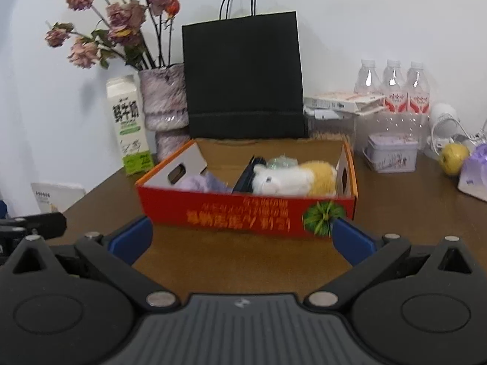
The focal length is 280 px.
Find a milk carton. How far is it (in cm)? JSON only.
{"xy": [129, 127], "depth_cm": 61.6}
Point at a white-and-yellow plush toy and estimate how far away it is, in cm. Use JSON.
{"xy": [295, 179], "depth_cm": 36.6}
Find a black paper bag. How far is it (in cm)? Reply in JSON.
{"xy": [243, 75], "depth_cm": 55.7}
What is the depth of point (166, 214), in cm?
42.1
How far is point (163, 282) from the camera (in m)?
0.311
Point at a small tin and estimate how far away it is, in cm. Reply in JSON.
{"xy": [391, 153], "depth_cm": 51.2}
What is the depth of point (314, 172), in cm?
37.0
